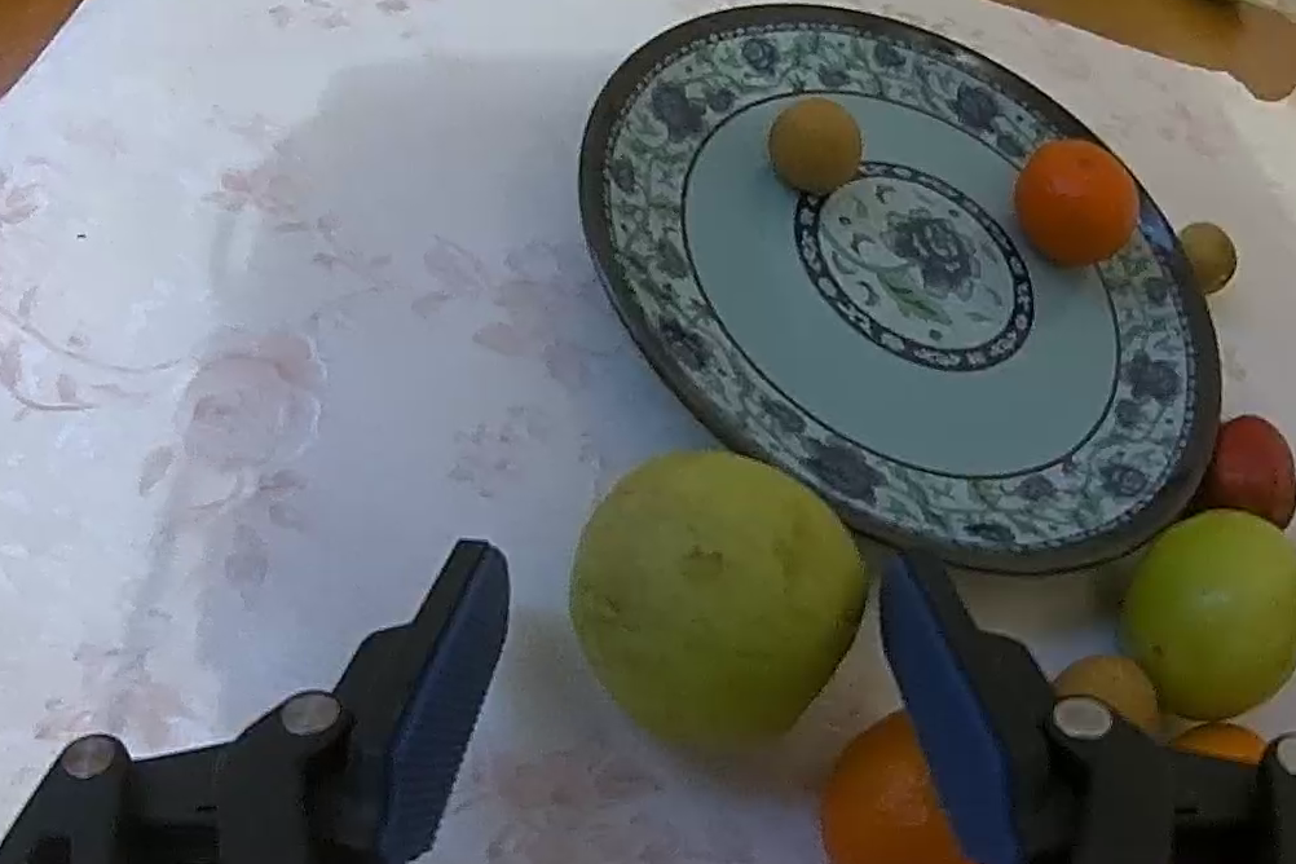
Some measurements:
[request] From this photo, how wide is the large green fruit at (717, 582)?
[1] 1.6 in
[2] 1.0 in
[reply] 1
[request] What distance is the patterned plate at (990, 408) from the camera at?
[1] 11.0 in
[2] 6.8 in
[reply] 2
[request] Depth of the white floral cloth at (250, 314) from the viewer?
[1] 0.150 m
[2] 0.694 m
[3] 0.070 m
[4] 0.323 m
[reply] 1
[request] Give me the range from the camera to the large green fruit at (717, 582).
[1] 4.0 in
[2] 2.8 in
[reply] 1
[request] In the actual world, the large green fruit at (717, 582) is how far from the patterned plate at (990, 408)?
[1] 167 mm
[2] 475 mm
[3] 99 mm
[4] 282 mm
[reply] 3
